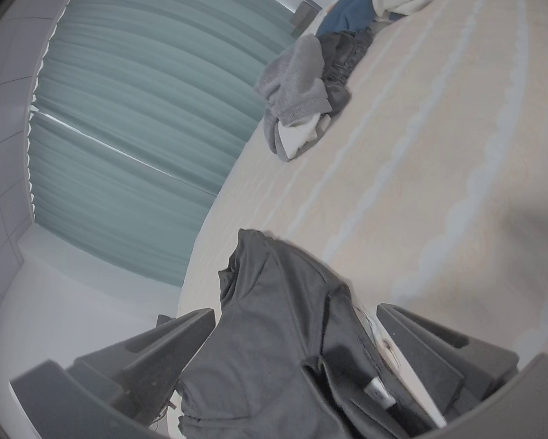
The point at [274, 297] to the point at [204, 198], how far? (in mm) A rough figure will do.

1592 mm

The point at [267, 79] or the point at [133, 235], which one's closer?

the point at [267, 79]

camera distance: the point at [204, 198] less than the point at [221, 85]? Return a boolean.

false

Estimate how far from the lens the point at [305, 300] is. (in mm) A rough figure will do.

157 mm

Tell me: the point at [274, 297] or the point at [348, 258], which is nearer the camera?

the point at [348, 258]

